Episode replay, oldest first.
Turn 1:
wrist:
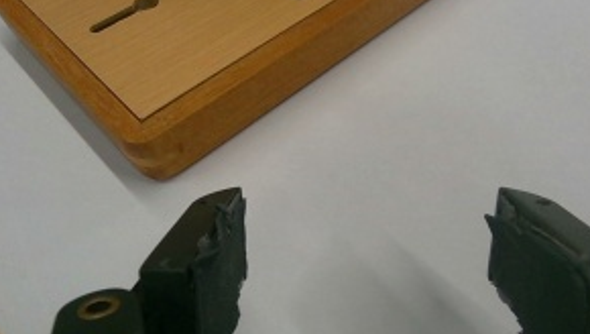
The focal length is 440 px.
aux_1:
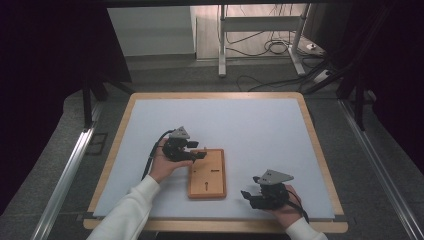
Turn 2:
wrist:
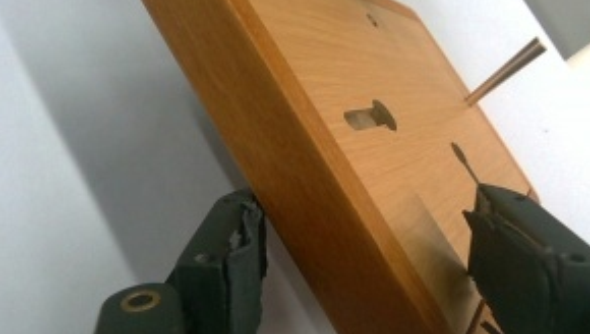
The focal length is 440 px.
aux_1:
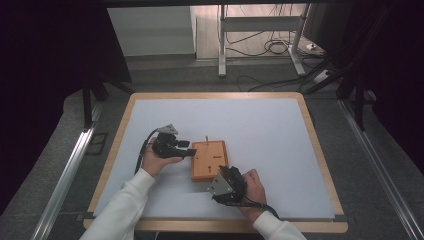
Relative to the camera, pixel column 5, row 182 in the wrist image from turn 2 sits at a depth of 4.6 inches.
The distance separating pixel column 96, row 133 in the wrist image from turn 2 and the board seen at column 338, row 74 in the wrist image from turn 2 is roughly 3.0 inches.
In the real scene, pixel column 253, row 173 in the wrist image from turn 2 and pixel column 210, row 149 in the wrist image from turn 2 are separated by 2.8 inches, point to point.
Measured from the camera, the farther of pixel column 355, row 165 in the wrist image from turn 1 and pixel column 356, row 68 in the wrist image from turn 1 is pixel column 356, row 68 in the wrist image from turn 1.
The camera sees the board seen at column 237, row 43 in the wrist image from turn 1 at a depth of 6.3 inches.
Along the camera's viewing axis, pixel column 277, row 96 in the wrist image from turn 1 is 6.4 inches out.
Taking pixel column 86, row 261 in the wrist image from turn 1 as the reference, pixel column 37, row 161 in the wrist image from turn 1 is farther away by 1.0 inches.
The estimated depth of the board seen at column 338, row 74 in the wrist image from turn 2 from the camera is 3.9 inches.
